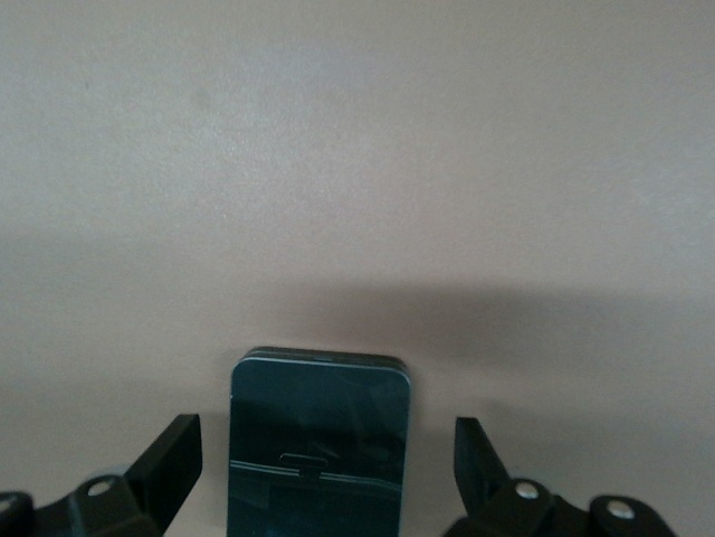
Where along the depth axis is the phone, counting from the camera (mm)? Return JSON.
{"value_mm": 171}
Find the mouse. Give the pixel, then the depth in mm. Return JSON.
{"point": null, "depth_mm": null}
